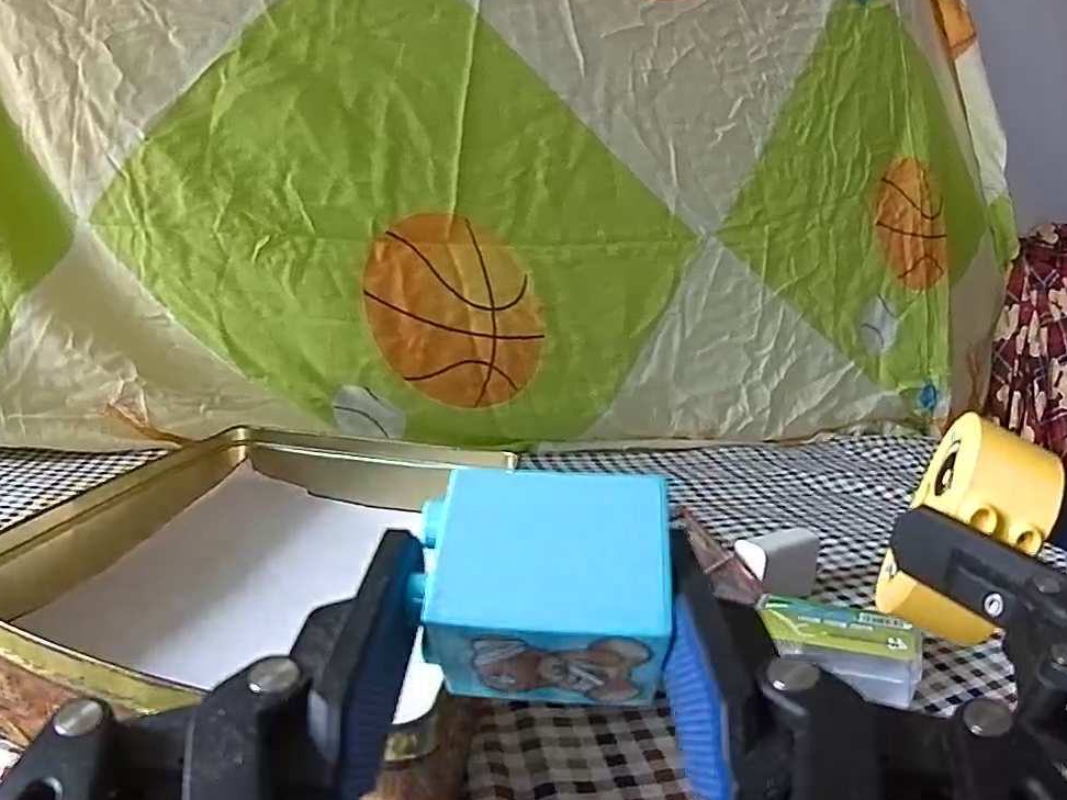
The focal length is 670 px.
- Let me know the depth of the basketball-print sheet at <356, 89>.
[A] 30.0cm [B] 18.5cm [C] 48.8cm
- [C] 48.8cm
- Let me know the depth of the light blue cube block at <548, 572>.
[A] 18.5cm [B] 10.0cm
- [B] 10.0cm
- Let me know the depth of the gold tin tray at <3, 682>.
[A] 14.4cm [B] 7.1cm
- [A] 14.4cm
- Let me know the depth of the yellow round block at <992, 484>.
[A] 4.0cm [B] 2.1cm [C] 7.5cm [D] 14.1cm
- [D] 14.1cm
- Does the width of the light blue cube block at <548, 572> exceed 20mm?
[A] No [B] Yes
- [B] Yes
